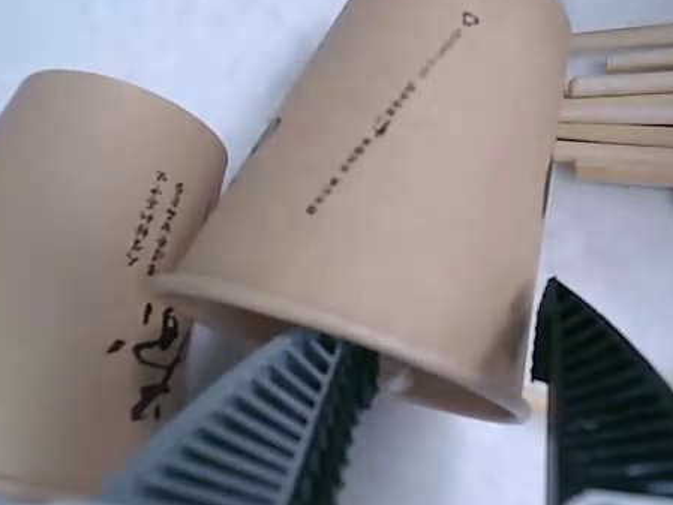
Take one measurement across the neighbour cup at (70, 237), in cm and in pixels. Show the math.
Actual span ≈ 7.6 cm
Edges: (20, 496), (102, 77)
Span in pixels = √((102 - 20)² + (496 - 77)²) = 427 px
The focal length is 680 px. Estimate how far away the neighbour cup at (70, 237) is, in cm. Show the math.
Depth = focal length × actual span / span in pixels = 680 × 7.6 / 427 = 12.1 cm
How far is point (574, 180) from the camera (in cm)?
16.3
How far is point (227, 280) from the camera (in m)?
0.098
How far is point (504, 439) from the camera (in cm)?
15.0
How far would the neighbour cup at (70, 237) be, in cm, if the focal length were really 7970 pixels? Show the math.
Depth = focal length × actual span / span in pixels = 7970 × 7.6 / 427 = 141.9 cm
